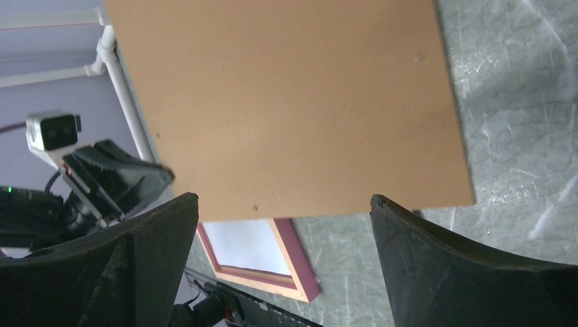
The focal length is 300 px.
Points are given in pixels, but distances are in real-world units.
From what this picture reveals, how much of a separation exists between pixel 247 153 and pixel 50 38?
0.802 meters

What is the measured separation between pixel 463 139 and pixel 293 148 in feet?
0.405

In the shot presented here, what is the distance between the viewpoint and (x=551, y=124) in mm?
149

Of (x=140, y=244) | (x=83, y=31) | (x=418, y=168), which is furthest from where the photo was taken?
(x=83, y=31)

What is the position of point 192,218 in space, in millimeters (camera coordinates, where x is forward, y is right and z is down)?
(140, -48, 27)

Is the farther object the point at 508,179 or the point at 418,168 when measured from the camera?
the point at 418,168

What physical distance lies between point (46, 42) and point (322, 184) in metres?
0.894

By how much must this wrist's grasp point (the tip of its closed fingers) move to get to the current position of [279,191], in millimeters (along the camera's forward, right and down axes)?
(120, -7, 8)

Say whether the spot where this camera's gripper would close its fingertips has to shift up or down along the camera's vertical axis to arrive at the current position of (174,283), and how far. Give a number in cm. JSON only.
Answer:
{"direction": "down", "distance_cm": 3.1}

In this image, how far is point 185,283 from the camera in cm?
92.3

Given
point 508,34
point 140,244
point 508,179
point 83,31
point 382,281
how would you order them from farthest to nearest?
point 83,31
point 382,281
point 508,179
point 508,34
point 140,244

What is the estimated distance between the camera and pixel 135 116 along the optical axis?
0.754 meters

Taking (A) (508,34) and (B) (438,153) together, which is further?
(B) (438,153)

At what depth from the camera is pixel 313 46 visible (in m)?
0.210

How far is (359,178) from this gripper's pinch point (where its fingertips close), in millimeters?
93

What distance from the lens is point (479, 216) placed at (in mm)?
191

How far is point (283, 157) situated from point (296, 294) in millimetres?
210

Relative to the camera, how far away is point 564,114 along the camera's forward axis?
0.473 ft

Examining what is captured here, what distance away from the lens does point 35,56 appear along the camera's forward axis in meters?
0.789

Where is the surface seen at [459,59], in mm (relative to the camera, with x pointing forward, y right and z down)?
(171, 96, -60)

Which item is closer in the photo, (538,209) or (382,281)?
(538,209)

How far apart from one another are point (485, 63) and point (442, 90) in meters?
0.025

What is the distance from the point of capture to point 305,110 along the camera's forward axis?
23.0cm

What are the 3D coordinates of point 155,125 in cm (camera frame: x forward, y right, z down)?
(33.0, -15.6, -4.2)

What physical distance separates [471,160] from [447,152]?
15 mm

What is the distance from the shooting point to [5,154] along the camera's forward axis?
740mm

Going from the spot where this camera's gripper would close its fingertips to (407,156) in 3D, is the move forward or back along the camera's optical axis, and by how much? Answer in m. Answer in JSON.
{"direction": "forward", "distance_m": 0.052}
